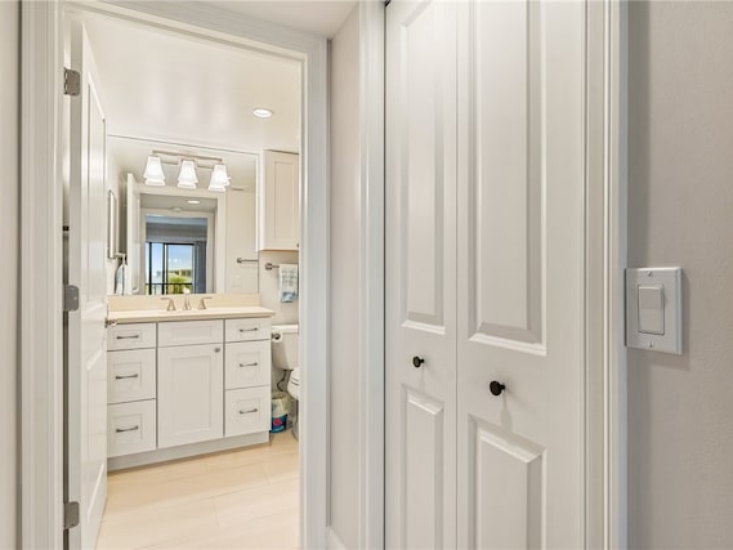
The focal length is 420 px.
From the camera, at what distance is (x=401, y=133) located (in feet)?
4.11

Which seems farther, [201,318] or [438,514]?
[201,318]

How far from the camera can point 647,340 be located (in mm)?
574

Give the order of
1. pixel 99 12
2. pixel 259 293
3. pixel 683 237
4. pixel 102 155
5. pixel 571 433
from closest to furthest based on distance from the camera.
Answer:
1. pixel 683 237
2. pixel 571 433
3. pixel 99 12
4. pixel 102 155
5. pixel 259 293

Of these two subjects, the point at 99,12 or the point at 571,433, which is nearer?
the point at 571,433

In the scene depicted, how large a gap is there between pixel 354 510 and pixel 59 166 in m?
1.46

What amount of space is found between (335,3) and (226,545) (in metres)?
2.15

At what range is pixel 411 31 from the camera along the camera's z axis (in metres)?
1.22

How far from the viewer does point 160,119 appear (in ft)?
8.13

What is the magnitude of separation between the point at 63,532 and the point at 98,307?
80 centimetres

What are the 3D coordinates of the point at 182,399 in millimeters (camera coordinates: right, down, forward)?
(-1146, 779, 2626)

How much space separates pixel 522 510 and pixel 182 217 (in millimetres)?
2946

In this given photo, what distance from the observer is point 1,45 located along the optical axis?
1.07 m

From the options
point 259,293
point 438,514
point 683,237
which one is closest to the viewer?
point 683,237

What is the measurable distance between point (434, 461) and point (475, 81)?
0.96 meters

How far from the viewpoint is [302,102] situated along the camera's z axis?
1.66m

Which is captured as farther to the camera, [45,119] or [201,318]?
[201,318]

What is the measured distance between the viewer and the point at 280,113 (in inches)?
97.1

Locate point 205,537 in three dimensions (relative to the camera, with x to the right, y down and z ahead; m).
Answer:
(-0.70, 1.15, 1.84)

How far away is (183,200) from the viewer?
10.1 feet

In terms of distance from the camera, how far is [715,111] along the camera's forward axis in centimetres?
51

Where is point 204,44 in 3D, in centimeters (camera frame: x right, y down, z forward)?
(-60, -85, 155)

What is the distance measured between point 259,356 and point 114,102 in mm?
1699
